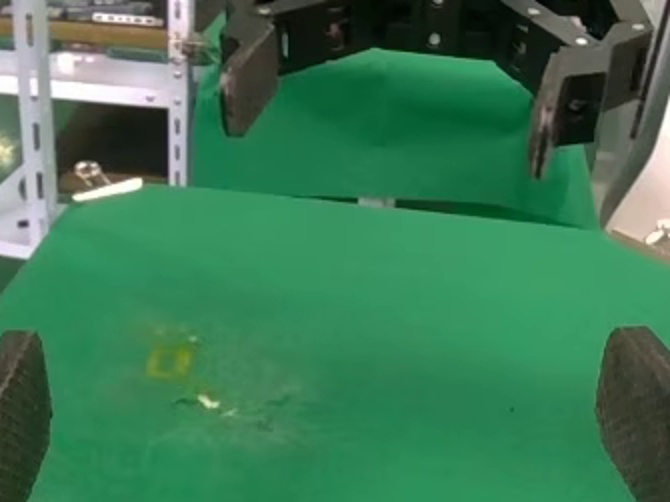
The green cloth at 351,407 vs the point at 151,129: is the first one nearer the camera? Yep
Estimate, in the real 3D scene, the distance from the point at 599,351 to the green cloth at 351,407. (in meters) 0.216 m
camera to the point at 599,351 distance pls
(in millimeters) 699 mm
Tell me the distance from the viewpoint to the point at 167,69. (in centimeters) 150.4 cm
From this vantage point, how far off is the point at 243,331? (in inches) 26.5 in
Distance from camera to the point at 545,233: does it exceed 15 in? Yep
